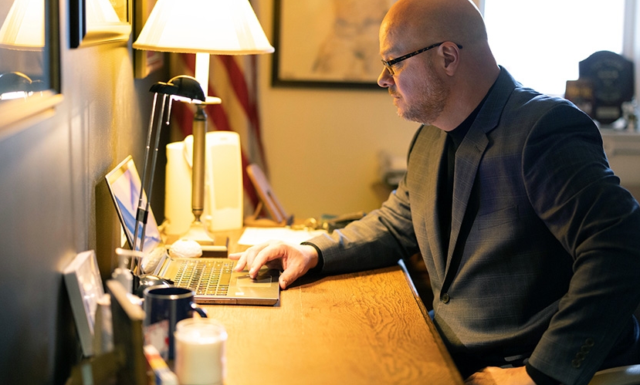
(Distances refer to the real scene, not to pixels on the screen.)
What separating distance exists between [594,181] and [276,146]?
79.9 inches

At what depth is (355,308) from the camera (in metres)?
1.32

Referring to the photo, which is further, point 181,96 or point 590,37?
point 590,37

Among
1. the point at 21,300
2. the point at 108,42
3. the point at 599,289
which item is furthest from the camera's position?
the point at 108,42

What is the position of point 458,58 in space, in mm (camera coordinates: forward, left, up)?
(1527, -329, 318)

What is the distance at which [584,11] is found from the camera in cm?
330

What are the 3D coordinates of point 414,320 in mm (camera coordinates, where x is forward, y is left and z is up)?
(1265, -185, -252)

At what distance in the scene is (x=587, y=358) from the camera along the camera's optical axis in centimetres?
117

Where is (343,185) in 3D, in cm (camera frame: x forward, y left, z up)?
(319, -12, 3)

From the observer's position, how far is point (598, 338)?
1.18 m

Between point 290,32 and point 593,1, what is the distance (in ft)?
5.17

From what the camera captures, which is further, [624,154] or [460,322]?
[624,154]

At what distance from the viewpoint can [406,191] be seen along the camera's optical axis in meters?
1.78

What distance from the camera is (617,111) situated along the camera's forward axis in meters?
3.22

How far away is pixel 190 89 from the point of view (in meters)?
1.43

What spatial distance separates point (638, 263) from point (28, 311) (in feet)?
3.38

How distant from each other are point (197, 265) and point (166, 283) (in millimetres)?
306

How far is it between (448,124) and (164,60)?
1417mm

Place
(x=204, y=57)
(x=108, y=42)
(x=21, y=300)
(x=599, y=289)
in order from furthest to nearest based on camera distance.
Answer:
(x=204, y=57), (x=108, y=42), (x=599, y=289), (x=21, y=300)

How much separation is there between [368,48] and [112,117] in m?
1.71

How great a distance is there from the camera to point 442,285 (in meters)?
1.51

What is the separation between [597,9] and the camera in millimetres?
3296
